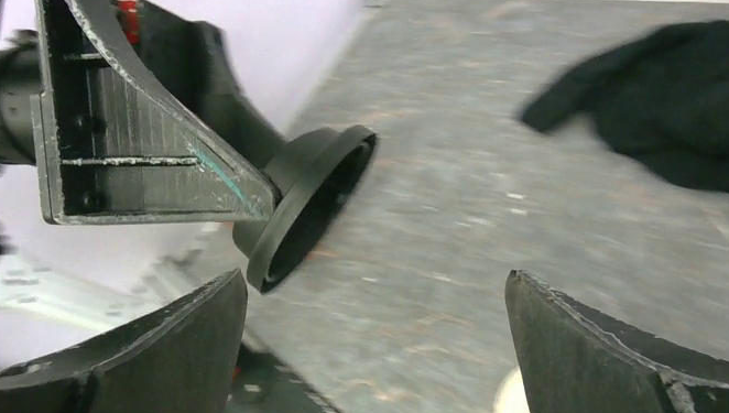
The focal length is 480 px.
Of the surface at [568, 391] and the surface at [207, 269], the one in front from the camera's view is the surface at [568, 391].
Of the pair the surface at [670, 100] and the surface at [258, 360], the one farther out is the surface at [258, 360].
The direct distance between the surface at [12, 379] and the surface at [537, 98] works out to 667 millimeters.
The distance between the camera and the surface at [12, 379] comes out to 69 millimeters.
